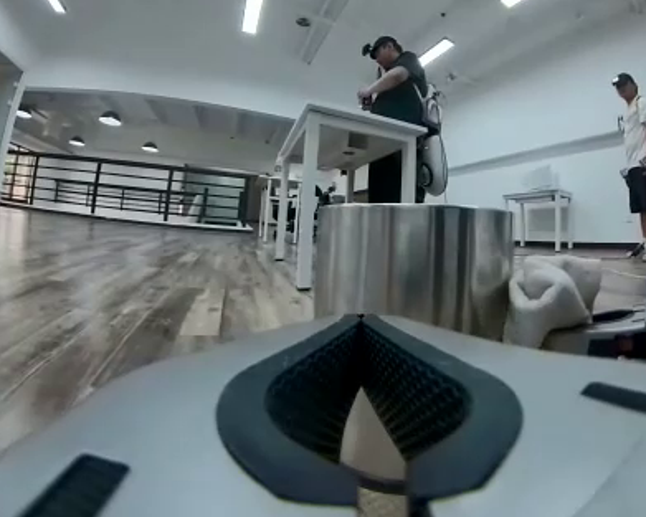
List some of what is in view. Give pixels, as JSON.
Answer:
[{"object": "white table", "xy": [323, 137]}]

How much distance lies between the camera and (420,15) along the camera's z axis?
2.361 meters

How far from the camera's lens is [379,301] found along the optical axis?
0.677ft

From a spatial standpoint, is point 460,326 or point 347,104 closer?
point 460,326

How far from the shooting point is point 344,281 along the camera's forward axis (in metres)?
0.229

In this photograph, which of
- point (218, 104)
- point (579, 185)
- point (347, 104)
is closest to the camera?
point (579, 185)

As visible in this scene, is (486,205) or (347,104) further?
(347,104)

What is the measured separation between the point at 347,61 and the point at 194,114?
3.678 meters

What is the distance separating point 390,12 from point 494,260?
4.273 metres

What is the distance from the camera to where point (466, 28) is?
7.689ft

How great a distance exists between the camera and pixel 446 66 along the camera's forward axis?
3295 millimetres

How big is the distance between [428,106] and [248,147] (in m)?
4.878

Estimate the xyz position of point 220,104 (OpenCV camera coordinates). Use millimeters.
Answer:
(-1825, -2494, 3592)

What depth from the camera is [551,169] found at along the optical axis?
6.781 feet

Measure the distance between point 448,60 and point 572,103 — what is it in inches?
89.36

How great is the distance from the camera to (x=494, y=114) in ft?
10.310

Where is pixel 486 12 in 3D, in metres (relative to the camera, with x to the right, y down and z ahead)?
(2.252, -3.356, 1.920)

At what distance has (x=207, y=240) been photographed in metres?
2.581
